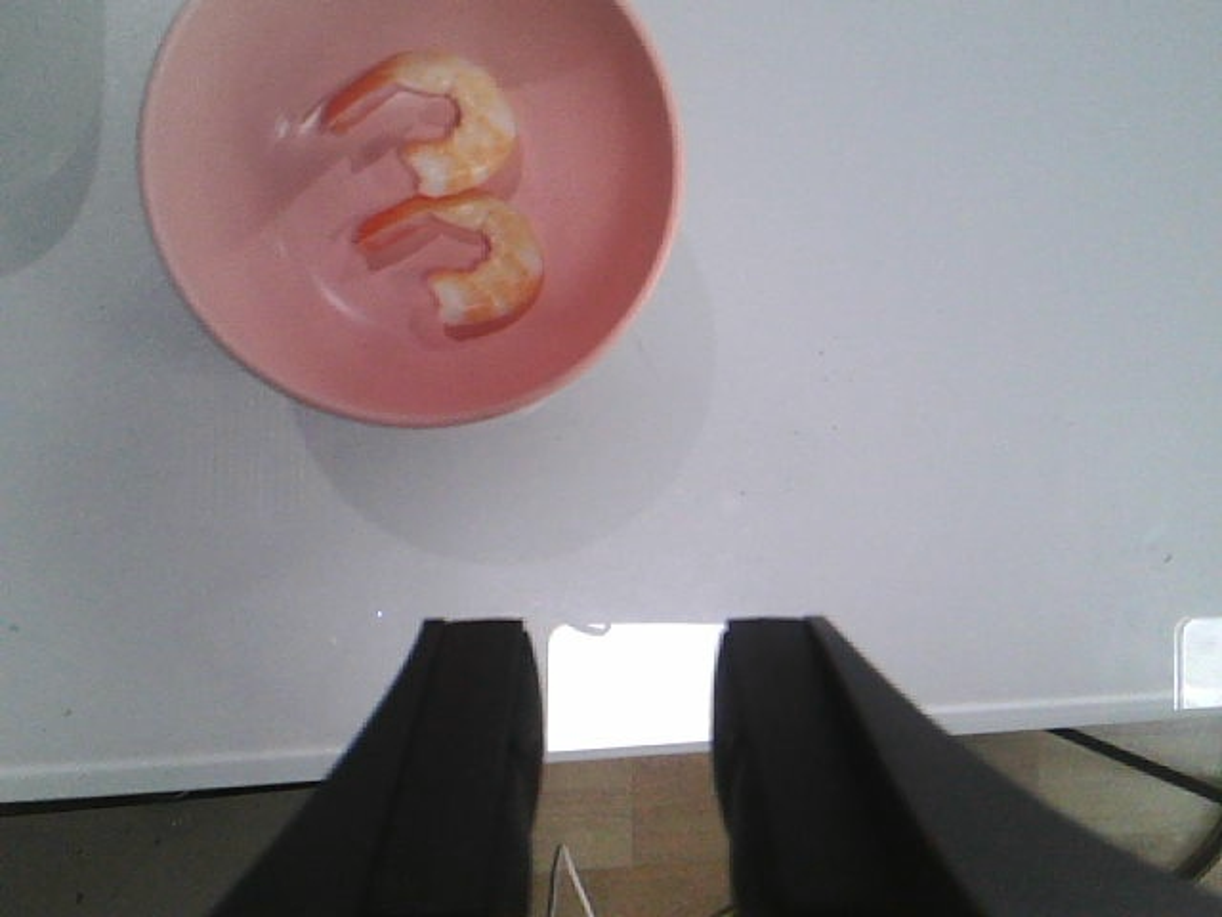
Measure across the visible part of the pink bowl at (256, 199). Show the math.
True size ≈ 13.1 cm
Edges: (149, 213), (674, 213)
Apparent size = 674 - 149 = 525 px
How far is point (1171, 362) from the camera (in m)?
0.341
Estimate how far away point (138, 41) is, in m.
0.292
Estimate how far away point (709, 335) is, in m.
0.315
